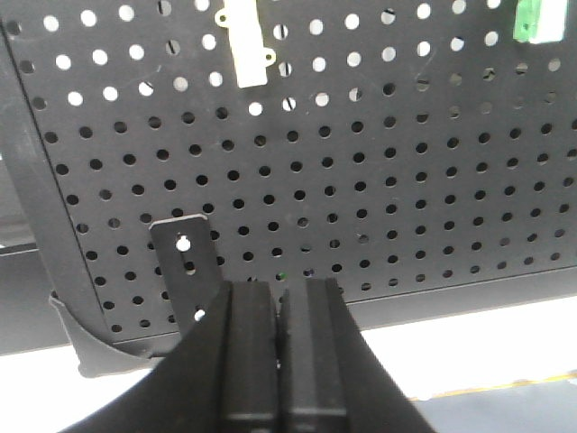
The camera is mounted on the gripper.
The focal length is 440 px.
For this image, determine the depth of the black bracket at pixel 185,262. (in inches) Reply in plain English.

Along the camera's viewing axis, the black bracket at pixel 185,262 is 9.3 in out.

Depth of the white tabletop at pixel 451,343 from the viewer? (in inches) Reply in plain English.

From where the picture was taken, the white tabletop at pixel 451,343 is about 10.1 in away.

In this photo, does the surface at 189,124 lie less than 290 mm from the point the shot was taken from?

yes

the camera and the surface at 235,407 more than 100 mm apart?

no

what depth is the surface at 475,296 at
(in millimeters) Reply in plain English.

From the viewpoint of this photo, the surface at 475,296 is 266 mm away.

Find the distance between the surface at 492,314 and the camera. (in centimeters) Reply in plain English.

The surface at 492,314 has a depth from the camera of 27.2 cm.

